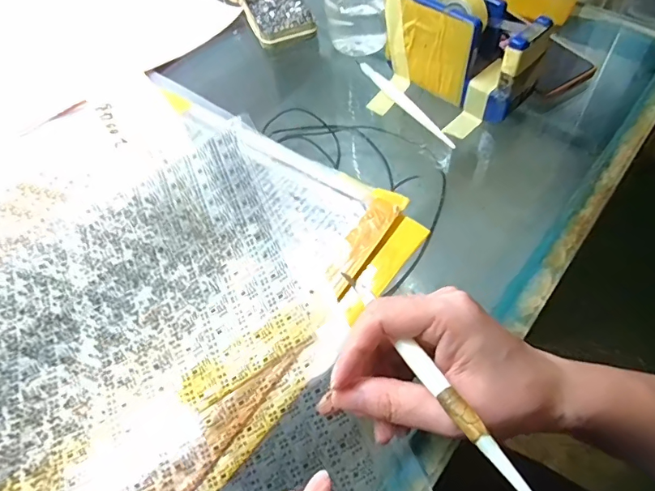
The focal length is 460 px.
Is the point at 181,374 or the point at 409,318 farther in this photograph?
the point at 181,374

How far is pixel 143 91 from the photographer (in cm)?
43.8

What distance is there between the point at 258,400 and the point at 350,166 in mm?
412

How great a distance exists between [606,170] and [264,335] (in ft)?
0.975

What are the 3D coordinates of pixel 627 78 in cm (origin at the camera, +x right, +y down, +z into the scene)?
(34.0, -19.0, 49.7)

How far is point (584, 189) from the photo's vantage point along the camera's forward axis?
13.76 inches

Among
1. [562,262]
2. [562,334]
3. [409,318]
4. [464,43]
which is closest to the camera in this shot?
[409,318]

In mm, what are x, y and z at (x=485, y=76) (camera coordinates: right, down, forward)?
(139, -147, 389)

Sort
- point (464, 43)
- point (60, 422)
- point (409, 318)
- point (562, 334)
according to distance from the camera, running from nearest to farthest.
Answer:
point (409, 318) → point (60, 422) → point (464, 43) → point (562, 334)

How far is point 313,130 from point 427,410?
45.8cm

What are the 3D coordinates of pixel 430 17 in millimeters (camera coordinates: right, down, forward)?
(83, -184, 362)

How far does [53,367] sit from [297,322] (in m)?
0.156

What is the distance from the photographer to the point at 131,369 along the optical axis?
291 mm

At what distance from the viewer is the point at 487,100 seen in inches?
14.69

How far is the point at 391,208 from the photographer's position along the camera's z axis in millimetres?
335

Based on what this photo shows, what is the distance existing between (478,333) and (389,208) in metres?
0.138

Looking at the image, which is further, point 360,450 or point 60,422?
point 60,422

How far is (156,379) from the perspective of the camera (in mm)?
285

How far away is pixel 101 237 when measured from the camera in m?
0.347

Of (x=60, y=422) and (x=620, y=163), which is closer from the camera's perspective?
(x=60, y=422)

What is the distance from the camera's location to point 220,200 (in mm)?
324

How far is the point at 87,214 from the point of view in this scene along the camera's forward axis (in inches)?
14.08

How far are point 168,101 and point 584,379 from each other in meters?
0.392
